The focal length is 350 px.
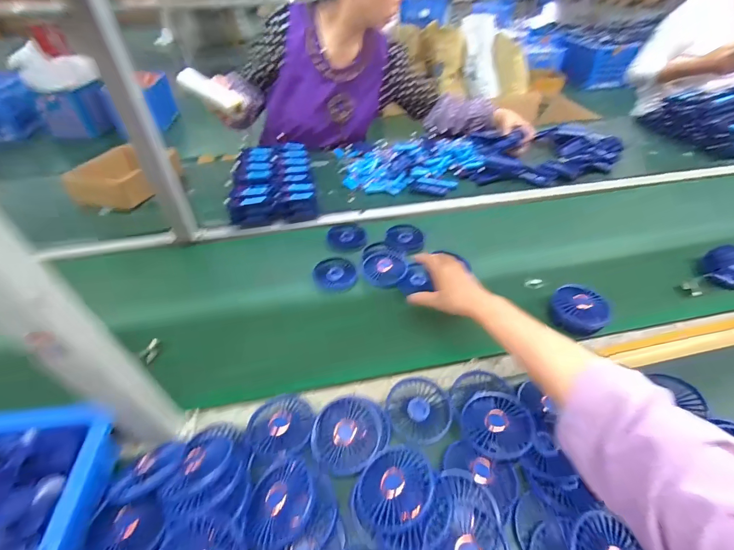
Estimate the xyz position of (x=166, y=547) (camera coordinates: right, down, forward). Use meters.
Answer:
(-0.204, 0.277, 0.358)

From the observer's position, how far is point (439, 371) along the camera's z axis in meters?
0.536

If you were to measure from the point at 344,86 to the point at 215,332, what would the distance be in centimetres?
74.3

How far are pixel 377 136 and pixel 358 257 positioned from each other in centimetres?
199.4

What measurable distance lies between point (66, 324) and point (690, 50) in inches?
70.39

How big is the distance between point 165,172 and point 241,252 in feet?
0.664

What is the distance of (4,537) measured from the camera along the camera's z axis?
13.00 inches

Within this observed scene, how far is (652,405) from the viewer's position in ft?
0.993

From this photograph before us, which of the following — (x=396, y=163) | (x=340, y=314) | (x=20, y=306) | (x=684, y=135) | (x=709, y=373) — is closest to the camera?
(x=20, y=306)

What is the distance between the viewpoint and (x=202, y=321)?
1.943 feet

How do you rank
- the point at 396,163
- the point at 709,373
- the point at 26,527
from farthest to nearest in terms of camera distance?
1. the point at 396,163
2. the point at 709,373
3. the point at 26,527

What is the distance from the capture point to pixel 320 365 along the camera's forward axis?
2.337 ft

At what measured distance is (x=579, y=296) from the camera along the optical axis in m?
0.596

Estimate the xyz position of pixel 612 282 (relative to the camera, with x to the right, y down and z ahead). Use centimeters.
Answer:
(101.3, 3.0, 145.8)

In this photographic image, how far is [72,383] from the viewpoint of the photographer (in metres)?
0.353

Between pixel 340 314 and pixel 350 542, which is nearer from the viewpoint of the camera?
pixel 350 542

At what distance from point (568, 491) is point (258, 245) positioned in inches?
24.38

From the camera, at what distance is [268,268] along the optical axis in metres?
0.699

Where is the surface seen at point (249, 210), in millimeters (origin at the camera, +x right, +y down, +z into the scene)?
(-265, -144, 788)

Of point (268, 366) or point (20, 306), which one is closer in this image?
point (20, 306)

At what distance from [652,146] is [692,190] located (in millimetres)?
185

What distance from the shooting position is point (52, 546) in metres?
0.329

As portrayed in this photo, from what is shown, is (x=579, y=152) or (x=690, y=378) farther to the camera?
(x=579, y=152)
